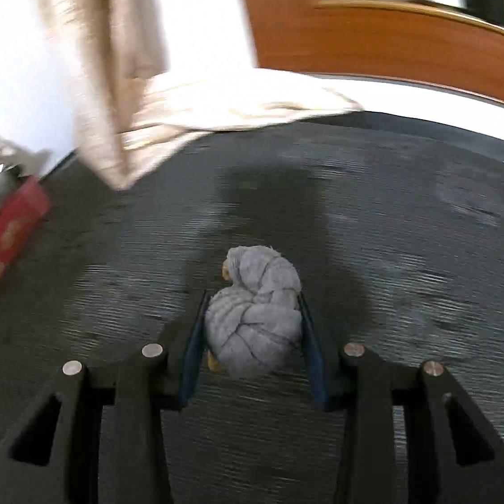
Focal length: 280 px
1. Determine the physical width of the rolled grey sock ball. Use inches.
approx. 1.5 inches
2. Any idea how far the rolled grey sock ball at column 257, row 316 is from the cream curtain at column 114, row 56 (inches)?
approx. 13.9 inches
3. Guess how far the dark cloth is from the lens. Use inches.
approx. 7.2 inches
